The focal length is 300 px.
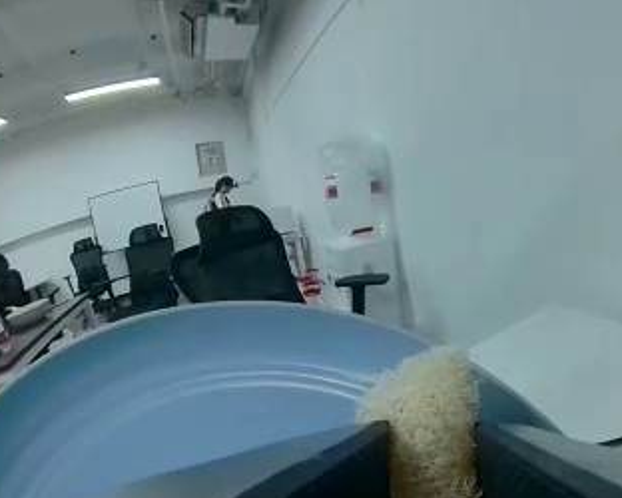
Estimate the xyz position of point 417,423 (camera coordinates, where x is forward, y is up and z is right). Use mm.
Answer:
(86, -59, 32)

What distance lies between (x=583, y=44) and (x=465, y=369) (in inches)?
32.42

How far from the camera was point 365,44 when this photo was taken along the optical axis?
1344mm

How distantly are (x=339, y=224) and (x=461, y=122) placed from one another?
2.362 ft

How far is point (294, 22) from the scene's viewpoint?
2.316 meters

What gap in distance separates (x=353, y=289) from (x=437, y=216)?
0.450m

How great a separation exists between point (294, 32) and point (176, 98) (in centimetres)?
291.8

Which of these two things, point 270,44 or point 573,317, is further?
point 270,44

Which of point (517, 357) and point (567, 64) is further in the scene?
point (567, 64)

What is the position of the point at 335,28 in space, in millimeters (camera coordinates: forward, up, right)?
(1627, 1293, 58)

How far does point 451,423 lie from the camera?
0.082 m

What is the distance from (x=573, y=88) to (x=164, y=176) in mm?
5050

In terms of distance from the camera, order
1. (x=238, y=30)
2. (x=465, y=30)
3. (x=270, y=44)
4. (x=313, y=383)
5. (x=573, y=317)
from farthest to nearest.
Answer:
(x=270, y=44)
(x=238, y=30)
(x=465, y=30)
(x=573, y=317)
(x=313, y=383)

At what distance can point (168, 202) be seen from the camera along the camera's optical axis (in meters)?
4.722

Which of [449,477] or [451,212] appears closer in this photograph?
[449,477]

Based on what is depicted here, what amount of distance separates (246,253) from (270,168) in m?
2.845

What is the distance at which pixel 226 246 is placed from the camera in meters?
1.175

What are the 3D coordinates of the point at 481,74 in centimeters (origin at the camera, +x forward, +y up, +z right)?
(75.2, 55.1, 46.8)

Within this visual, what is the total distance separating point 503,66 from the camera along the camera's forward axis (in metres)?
0.670

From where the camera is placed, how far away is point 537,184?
0.639m

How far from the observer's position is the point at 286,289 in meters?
1.306

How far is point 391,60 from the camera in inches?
46.13

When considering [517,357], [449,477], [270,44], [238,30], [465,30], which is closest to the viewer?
[449,477]
